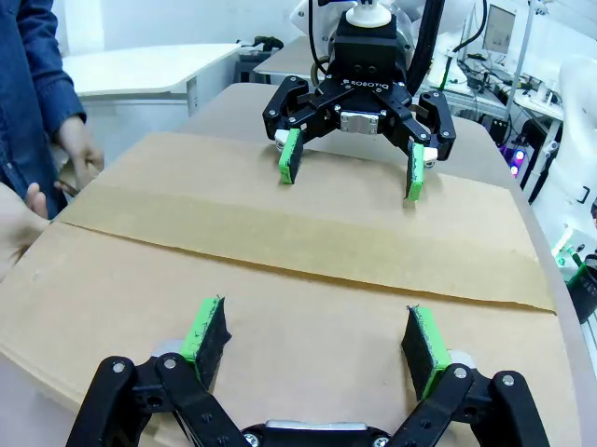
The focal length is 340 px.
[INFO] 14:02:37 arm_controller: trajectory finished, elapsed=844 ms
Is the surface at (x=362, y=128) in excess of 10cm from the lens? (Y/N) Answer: Y
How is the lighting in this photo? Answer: Bright, with some washed-out areas
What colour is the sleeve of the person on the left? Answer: Dark blue
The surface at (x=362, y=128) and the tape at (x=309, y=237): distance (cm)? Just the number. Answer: 9.7
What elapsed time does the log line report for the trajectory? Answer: 844 ms
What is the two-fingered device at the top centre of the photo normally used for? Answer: It is a robot gripper, used for grasping and holding objects.
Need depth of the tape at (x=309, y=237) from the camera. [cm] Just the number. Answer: 18.4
